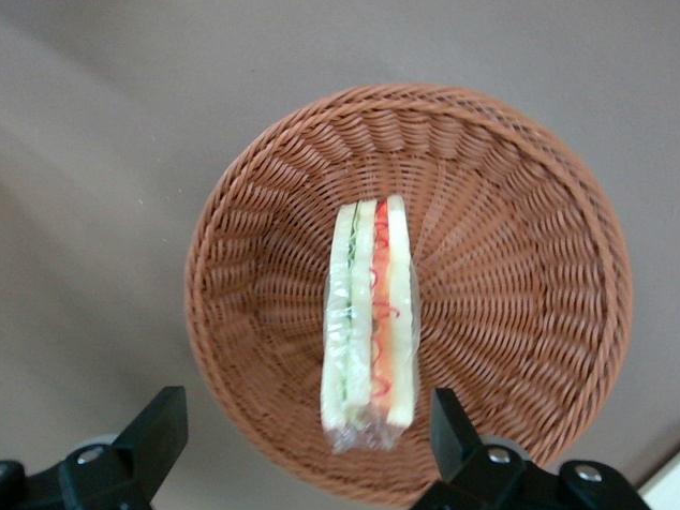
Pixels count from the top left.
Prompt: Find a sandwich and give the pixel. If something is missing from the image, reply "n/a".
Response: (370, 331)

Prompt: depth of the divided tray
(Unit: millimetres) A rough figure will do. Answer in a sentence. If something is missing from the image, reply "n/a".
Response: n/a

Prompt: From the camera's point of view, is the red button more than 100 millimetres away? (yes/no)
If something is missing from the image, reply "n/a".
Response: n/a

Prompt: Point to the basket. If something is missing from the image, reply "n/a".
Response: (266, 180)

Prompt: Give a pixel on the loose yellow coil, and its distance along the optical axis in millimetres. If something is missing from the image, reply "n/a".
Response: n/a

